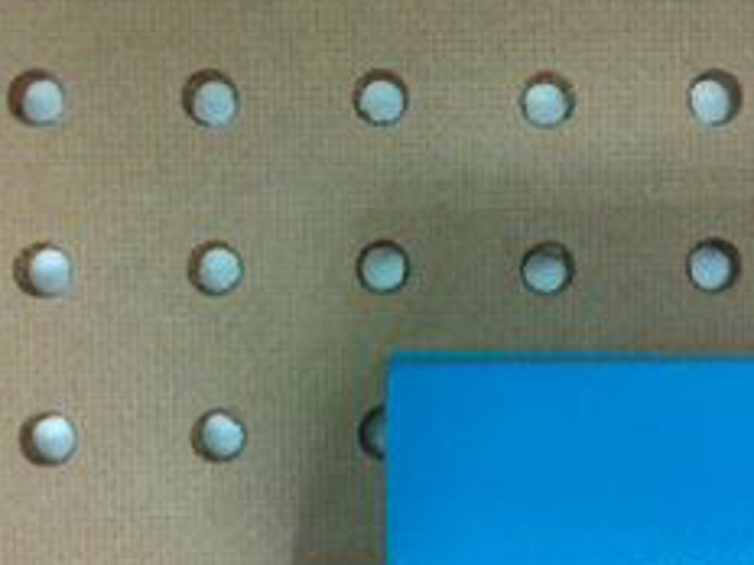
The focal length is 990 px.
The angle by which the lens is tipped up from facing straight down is 1°.
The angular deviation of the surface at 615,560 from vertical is 88°.
